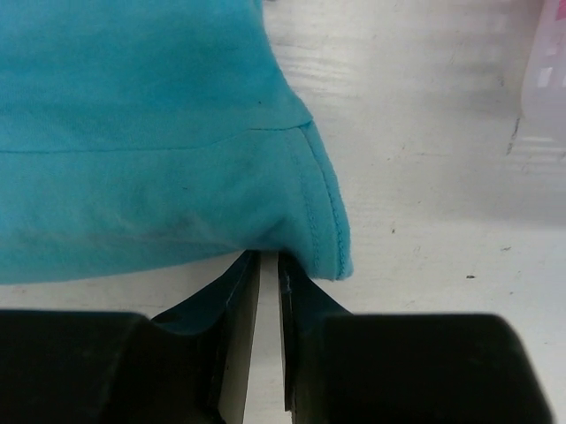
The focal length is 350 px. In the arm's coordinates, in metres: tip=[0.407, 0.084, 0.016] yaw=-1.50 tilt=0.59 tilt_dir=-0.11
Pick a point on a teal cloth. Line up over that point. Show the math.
Teal cloth: pixel (162, 146)
Spot straight below the gripper: (268, 255)
Error right in the image ≈ -0.040 m
Error up in the image ≈ 0.047 m
Image right, in the arm's axes = (cos(yaw), sin(yaw)) = (cos(-1.50), sin(-1.50)) = (0.071, -0.997)
Image up, in the arm's axes = (-sin(yaw), cos(yaw)) = (0.997, 0.071)
Move = error right * image right + error up * image up = -0.040 * (0.071, -0.997) + 0.047 * (0.997, 0.071) = (0.044, 0.043) m
Goal = tip + move = (0.407, 0.084) + (0.044, 0.043) = (0.451, 0.127) m
Distance to move = sqrt(0.044^2 + 0.043^2) = 0.062 m
Already lined up (within 0.02 m)? 0.062 >= 0.02, so no
